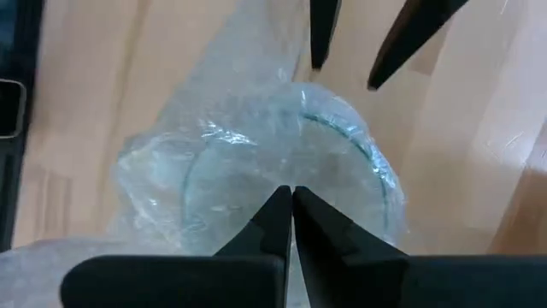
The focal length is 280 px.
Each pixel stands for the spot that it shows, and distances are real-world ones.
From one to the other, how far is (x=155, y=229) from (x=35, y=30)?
14.2 cm

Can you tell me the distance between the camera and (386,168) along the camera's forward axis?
0.17m

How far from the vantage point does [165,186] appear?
179 millimetres

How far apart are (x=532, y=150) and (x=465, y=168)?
0.04 metres

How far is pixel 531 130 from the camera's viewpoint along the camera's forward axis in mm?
170

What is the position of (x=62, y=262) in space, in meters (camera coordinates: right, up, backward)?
(-0.149, -0.076, -0.194)

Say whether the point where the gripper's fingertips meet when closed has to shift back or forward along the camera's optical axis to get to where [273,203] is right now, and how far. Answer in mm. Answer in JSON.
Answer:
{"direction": "back", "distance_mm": 23}

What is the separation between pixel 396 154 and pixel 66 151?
0.709 ft

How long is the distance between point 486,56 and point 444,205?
9.5 cm

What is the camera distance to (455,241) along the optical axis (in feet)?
0.62

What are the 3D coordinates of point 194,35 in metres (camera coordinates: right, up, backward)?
(-0.047, 0.071, -0.164)

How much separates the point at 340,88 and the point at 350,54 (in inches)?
0.81

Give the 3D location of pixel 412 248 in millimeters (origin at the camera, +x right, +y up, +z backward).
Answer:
(96, -64, -190)

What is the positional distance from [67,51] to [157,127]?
0.07 metres

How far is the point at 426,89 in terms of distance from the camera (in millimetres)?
167

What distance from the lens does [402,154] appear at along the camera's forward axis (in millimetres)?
176

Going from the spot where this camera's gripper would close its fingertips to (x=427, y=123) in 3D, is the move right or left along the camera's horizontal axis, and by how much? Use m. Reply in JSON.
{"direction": "right", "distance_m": 0.085}

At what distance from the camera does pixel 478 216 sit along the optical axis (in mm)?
183

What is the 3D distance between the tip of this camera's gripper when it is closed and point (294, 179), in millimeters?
52

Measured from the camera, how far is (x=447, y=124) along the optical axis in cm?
17.1

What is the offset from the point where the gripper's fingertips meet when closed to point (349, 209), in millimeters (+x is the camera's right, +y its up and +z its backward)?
(34, -13, -51)

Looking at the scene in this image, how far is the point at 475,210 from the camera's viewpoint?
0.598 ft
